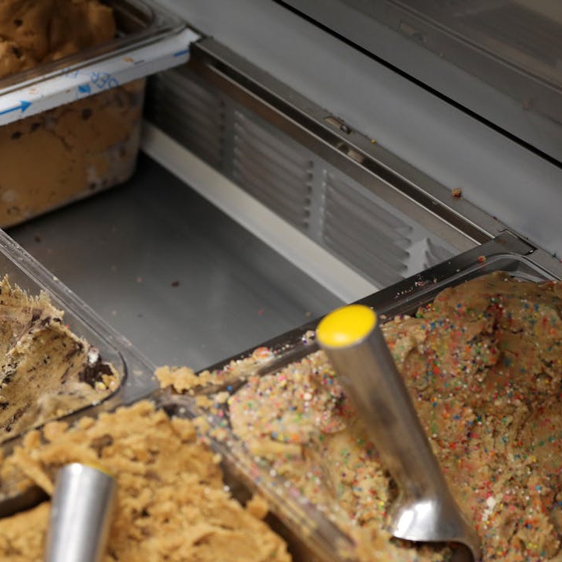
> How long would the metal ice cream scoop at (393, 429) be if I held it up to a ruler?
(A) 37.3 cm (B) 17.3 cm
(B) 17.3 cm
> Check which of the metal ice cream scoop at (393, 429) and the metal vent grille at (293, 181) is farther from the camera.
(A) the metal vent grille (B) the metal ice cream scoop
(A) the metal vent grille
